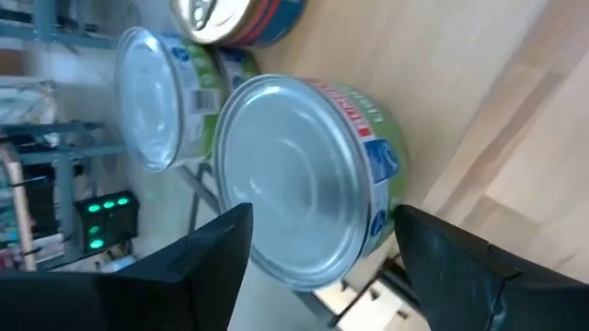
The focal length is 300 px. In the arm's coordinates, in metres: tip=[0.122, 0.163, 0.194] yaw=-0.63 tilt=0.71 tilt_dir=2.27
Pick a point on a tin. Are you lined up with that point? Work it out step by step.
Tin: pixel (309, 154)
Spot straight below the gripper: (341, 211)
Offset right in the picture ≈ -0.015 m
Offset up in the picture ≈ 0.022 m
Picture right, in the arm's axes = (cos(yaw), sin(yaw)) = (cos(-0.63), sin(-0.63)) = (0.808, -0.589)
Picture up, in the arm's axes = (-sin(yaw), cos(yaw)) = (0.589, 0.808)
Move = offset right * picture right + offset up * picture up = -0.015 * (0.808, -0.589) + 0.022 * (0.589, 0.808) = (0.001, 0.027) m
Goal = tip + move = (0.122, 0.163) + (0.001, 0.027) = (0.123, 0.190) m
Length of the move = sqrt(0.001^2 + 0.027^2) = 0.027 m
Lined up (within 0.02 m)? 0.027 >= 0.02, so no
